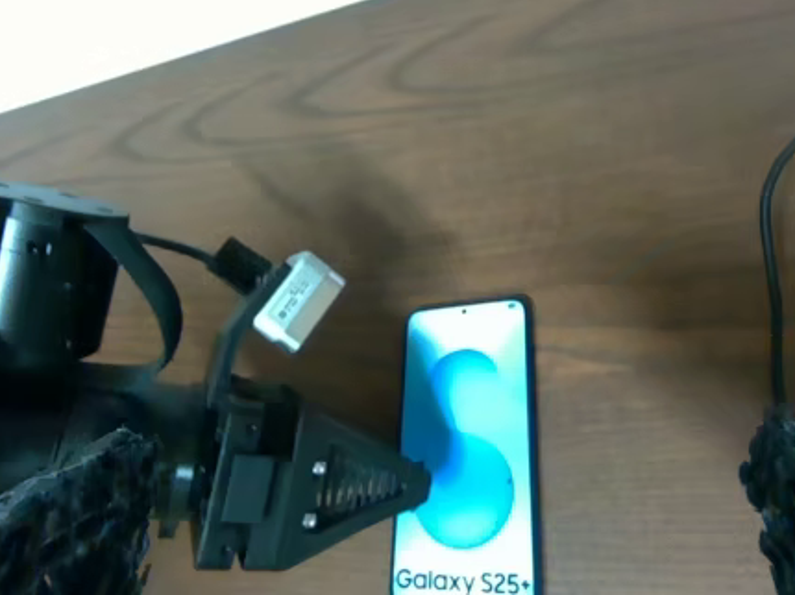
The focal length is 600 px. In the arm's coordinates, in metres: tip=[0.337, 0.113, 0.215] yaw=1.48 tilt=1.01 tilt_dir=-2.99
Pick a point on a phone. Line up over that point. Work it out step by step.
Phone: pixel (468, 536)
Where the gripper would land: (607, 569)
Offset right in the image: about -0.065 m
Offset up in the image: about 0.015 m
Image right, in the arm's axes = (cos(yaw), sin(yaw)) = (cos(1.48), sin(1.48)) = (0.091, 0.996)
Image up, in the arm's axes = (-sin(yaw), cos(yaw)) = (-0.996, 0.091)
Move = offset right * image right + offset up * image up = -0.065 * (0.091, 0.996) + 0.015 * (-0.996, 0.091) = (-0.021, -0.063) m
Target = tip + move = (0.337, 0.113) + (-0.021, -0.063) = (0.316, 0.050) m
Distance to move = sqrt((-0.021)^2 + (-0.063)^2) = 0.066 m
Lined up before the move (within 0.02 m)? 0.066 >= 0.02, so no
